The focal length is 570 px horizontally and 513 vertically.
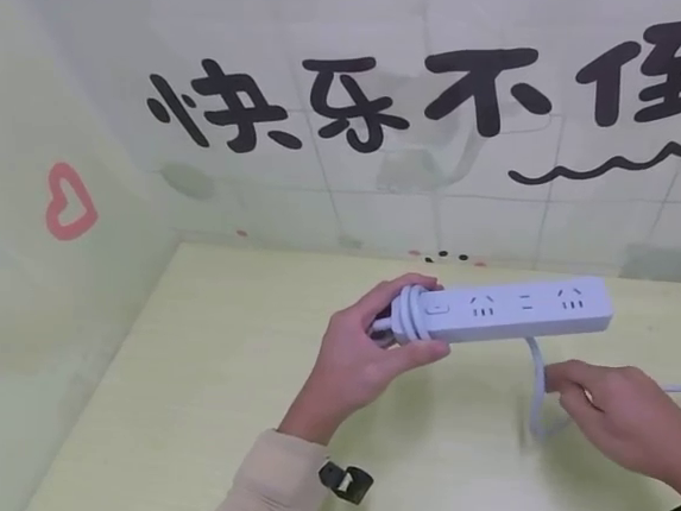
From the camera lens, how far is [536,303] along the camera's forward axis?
0.436 m

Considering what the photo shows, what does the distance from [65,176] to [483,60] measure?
41.0 centimetres

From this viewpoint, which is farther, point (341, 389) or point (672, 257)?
point (672, 257)

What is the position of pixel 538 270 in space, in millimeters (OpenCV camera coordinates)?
(251, 20, 695)

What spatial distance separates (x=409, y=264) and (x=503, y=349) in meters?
0.182

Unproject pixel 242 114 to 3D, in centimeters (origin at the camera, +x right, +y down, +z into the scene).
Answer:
(-9.2, -14.9, 58.0)

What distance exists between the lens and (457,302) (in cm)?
45.3

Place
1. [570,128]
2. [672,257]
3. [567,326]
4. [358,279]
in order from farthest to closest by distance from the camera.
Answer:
1. [358,279]
2. [672,257]
3. [570,128]
4. [567,326]

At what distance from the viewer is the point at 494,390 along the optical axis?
0.594 m

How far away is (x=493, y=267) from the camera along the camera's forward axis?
27.97 inches

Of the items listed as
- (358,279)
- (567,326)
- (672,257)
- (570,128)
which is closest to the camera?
(567,326)

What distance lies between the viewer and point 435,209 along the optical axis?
0.648m

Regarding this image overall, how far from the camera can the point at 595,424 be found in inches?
15.79

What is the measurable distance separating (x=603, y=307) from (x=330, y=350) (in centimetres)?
21.7

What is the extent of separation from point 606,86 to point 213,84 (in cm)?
35.0

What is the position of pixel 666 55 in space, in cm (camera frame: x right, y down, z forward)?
(25.6, -17.5, 43.1)

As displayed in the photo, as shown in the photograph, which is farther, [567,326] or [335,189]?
[335,189]

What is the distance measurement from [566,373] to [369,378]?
6.44 inches

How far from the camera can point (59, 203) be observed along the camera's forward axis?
23.20 inches

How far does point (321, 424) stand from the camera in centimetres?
44.0

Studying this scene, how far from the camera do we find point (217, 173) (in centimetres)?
67.9

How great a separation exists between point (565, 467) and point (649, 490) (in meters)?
0.084

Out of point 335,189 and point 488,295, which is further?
point 335,189
